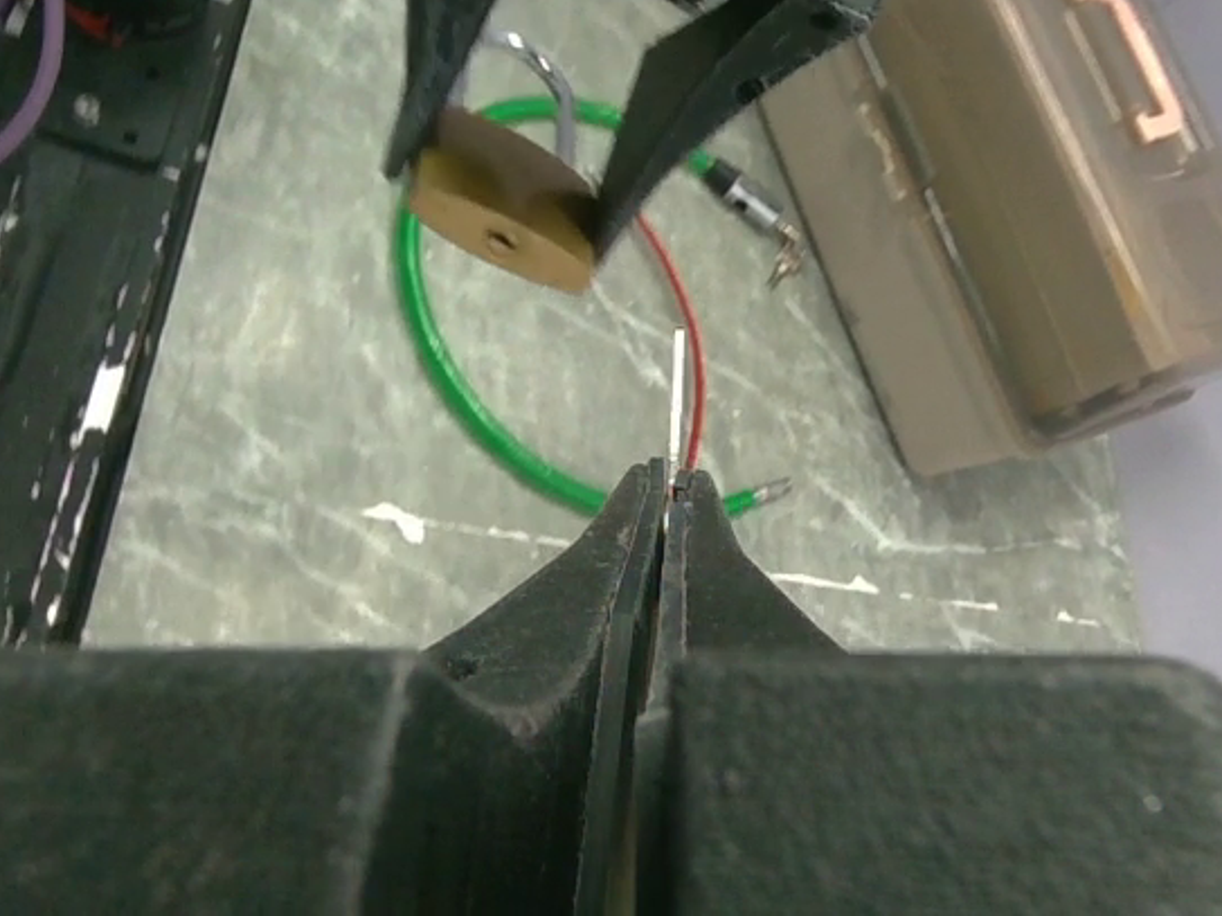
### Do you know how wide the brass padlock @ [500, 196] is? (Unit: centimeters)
5.1 cm

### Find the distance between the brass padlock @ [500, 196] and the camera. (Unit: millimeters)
269 mm

